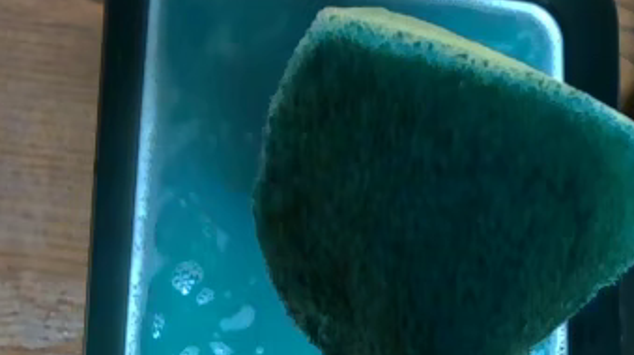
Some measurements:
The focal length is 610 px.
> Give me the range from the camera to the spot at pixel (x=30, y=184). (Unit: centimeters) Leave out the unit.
23.9
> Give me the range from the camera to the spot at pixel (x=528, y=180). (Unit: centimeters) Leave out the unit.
7.8
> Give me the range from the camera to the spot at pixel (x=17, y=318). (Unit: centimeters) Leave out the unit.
23.3
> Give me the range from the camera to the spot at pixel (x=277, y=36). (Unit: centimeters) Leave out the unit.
25.1
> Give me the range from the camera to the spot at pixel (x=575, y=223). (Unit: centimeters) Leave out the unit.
7.8
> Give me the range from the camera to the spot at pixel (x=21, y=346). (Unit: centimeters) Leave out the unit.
23.2
